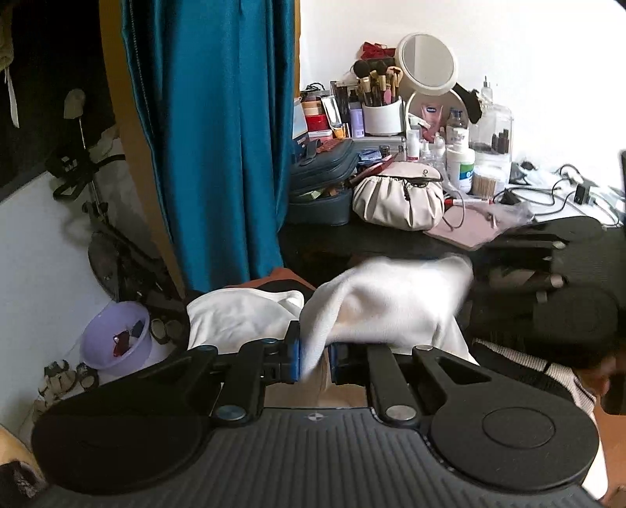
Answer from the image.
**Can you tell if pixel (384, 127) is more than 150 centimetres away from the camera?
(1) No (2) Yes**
1

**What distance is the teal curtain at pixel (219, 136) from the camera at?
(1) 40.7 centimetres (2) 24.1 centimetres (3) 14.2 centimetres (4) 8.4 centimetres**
1

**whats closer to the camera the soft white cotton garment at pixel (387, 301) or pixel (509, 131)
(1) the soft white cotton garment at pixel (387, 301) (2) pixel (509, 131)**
1

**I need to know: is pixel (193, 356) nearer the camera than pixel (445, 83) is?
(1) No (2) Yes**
2

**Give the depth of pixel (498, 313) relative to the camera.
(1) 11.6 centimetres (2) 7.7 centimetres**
1

